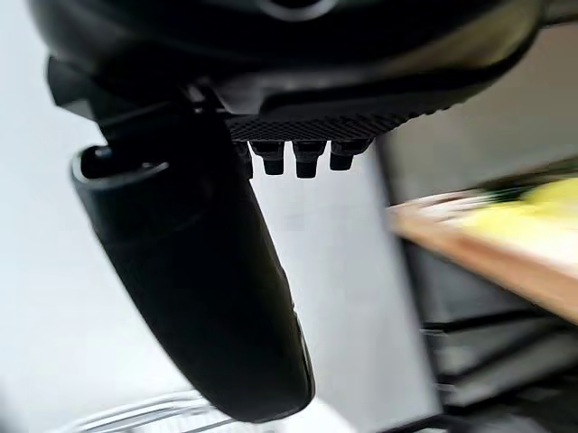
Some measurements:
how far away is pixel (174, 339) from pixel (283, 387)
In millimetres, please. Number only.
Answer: 41
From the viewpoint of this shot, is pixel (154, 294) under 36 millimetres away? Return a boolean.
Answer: False
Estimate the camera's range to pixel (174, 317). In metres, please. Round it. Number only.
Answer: 0.07
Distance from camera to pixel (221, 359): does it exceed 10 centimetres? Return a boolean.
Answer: False
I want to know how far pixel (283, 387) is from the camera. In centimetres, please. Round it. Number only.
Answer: 9
